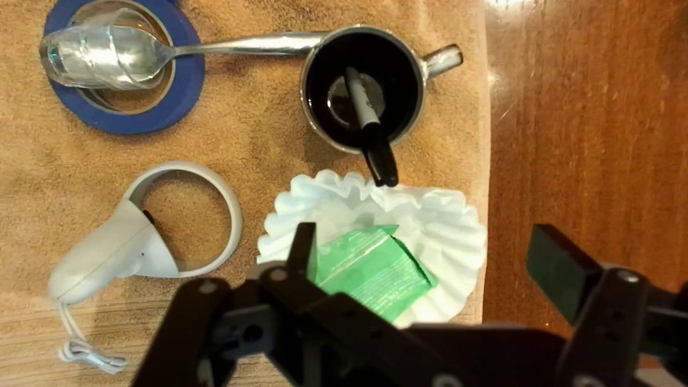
Depth of the spoon at [248, 47] from the viewer? Answer: 280 millimeters or so.
is the green packet at [376, 269] closer than 140 millimeters to the camera
Write 1 for yes and 0 for no. Answer: 0
How much more distant from the viewpoint is the blue tape roll at [188, 81] than the white controller at [129, 242]? Answer: Estimated 40 millimeters.
